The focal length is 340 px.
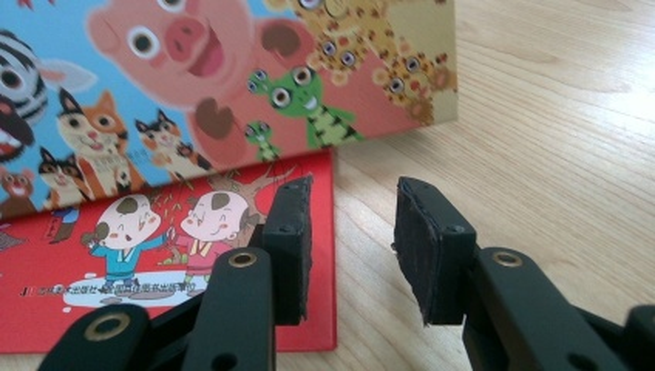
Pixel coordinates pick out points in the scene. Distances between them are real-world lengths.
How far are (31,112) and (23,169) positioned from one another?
0.98 inches

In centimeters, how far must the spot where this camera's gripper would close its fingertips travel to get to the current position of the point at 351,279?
3.2

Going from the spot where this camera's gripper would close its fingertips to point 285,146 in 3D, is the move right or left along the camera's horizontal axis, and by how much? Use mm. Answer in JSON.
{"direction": "left", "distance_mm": 26}

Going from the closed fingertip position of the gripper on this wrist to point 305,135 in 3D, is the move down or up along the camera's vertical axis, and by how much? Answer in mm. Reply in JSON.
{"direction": "up", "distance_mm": 27}

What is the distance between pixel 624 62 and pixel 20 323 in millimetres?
285

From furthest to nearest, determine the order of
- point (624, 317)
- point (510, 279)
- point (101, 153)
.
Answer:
point (101, 153) > point (624, 317) > point (510, 279)

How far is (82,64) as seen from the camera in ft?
0.389

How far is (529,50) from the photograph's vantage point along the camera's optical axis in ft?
0.577

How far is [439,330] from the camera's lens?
114 mm

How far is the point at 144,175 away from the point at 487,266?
0.130 m

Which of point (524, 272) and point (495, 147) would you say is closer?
point (524, 272)

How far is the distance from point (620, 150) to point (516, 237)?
0.207ft

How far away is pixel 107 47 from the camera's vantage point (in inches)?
4.61

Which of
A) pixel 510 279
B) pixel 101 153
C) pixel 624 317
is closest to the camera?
pixel 510 279

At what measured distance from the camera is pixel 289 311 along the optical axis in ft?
0.245

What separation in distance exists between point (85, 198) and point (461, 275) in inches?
5.77

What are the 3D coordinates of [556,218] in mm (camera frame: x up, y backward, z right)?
(-13, -129, 89)

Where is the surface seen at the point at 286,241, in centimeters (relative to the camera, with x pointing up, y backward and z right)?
(-1.2, -7.0, -0.8)

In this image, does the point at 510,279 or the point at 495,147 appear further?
the point at 495,147

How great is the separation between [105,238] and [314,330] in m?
0.092

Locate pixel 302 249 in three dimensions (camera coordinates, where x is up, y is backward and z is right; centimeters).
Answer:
(-1.4, -7.1, -0.5)

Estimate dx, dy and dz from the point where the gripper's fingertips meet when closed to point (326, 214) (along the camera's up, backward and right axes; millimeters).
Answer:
(-5, -21, -9)

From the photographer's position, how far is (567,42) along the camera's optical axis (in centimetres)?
17.6

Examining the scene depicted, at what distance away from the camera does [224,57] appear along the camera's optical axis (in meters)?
0.122

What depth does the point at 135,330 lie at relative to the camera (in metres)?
0.051

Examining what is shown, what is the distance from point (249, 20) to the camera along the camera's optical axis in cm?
11.8
